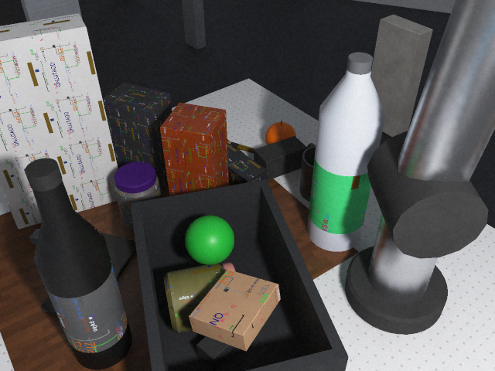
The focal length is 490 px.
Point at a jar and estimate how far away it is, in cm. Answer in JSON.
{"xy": [134, 188], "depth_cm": 75.5}
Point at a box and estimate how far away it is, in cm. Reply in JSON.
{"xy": [138, 126], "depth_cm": 81.8}
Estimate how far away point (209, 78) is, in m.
2.48
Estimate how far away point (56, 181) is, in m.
0.47
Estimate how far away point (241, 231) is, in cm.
77.5
